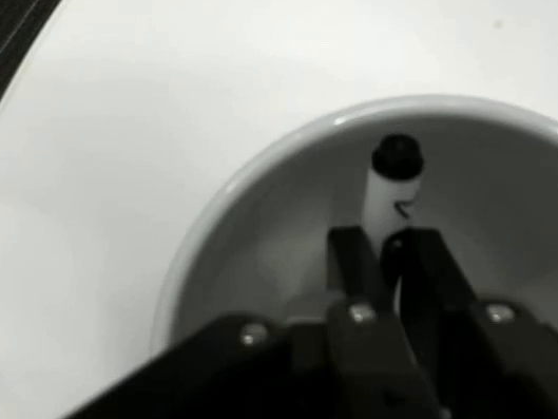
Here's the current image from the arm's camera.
The image puts the point at [416, 385] at a depth of 102mm.
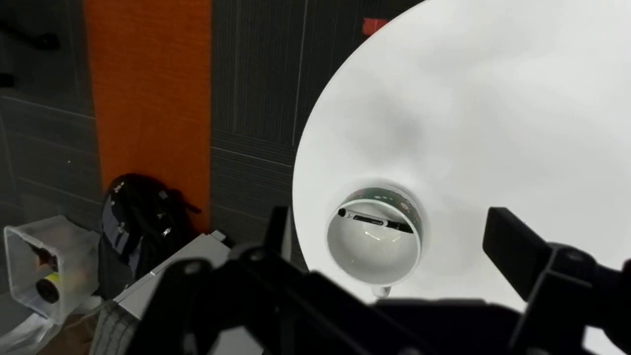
The image puts the point at [599, 36] at a depth of 371mm.
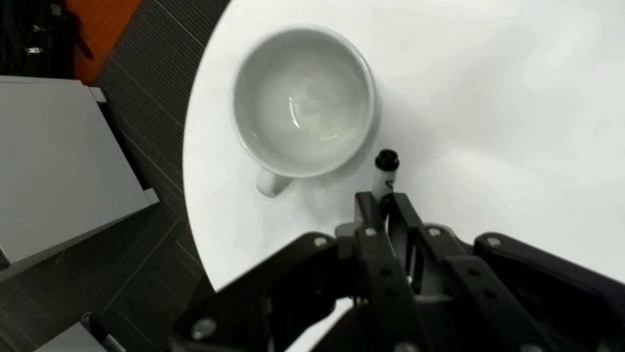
The image puts the marker at [386, 178] at a depth of 159mm.
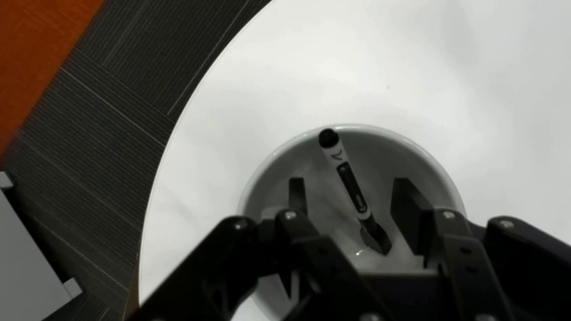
The image puts the marker at [353, 189] at a depth of 182mm.
